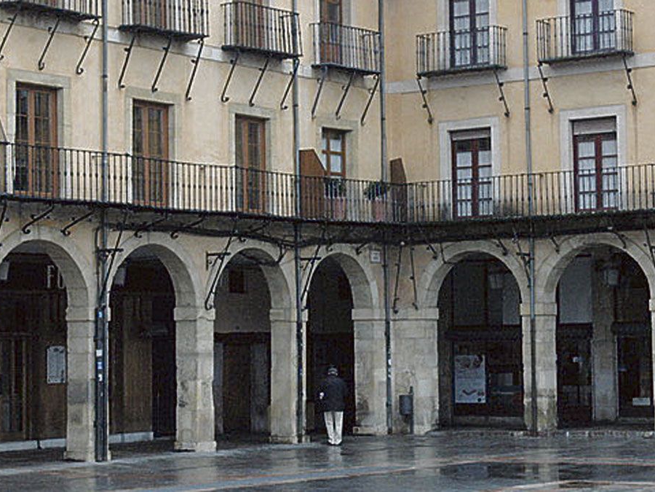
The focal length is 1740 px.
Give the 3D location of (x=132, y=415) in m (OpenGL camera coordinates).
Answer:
(-3.80, -3.30, -34.01)

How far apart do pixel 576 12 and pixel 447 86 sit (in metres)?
3.06

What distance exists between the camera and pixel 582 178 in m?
33.7

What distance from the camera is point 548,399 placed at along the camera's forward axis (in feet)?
111

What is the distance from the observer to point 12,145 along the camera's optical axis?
27.8 meters

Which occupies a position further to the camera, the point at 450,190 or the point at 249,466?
the point at 450,190

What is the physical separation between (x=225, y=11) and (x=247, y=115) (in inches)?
78.2

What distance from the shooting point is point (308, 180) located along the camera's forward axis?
33331 mm

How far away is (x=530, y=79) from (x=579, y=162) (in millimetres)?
1908

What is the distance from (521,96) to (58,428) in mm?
11038

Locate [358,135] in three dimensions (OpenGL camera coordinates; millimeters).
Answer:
(622, 2211, -35089)

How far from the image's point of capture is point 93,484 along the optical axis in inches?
970

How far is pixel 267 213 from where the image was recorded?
32.4m

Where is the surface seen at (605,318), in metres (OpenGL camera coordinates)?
(5.80, -1.50, -36.24)

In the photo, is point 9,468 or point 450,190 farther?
point 450,190

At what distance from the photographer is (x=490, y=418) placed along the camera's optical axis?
122 feet

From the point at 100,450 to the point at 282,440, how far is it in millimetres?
4968

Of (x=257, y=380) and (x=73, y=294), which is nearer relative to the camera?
(x=73, y=294)

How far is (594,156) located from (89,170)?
10220mm

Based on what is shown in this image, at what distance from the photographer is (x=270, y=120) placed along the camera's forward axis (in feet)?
109

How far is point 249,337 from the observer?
3630 centimetres
